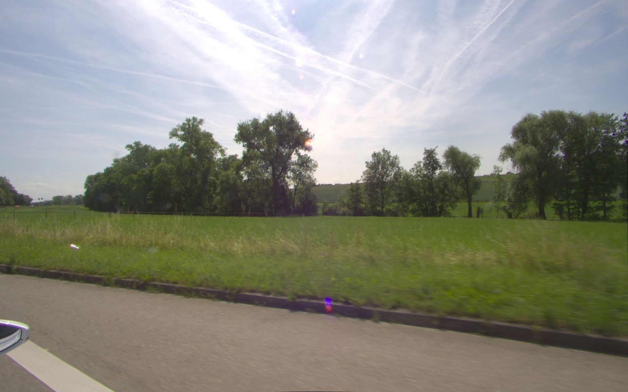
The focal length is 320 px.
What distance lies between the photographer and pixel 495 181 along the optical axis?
65664 mm

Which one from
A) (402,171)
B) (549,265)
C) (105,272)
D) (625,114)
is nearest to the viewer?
(549,265)

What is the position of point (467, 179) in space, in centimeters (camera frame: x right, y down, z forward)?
(3271, -460, 6849)

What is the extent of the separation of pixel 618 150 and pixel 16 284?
71.3 metres

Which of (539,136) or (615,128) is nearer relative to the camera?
(615,128)

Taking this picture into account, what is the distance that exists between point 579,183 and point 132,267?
69.3m

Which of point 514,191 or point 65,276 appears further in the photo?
point 514,191

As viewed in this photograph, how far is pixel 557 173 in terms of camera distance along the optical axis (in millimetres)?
55507

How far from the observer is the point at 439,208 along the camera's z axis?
7273cm

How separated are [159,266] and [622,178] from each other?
71.0 metres

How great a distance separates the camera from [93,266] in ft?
21.9

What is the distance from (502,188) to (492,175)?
359cm

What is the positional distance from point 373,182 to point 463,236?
58114mm

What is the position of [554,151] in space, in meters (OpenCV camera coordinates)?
(43.40, -8.82, 58.04)

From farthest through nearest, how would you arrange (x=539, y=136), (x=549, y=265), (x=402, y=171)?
1. (x=402, y=171)
2. (x=539, y=136)
3. (x=549, y=265)

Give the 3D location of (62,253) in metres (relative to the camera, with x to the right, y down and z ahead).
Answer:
(-6.08, 1.21, 7.75)

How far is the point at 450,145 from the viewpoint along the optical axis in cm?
6772

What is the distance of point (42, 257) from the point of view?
764 cm

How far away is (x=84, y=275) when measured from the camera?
6.49 m

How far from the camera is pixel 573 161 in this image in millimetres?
56216

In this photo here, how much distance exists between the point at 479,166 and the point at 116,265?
73.6 metres

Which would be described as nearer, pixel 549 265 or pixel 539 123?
pixel 549 265

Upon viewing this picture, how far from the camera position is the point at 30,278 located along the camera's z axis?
686 centimetres
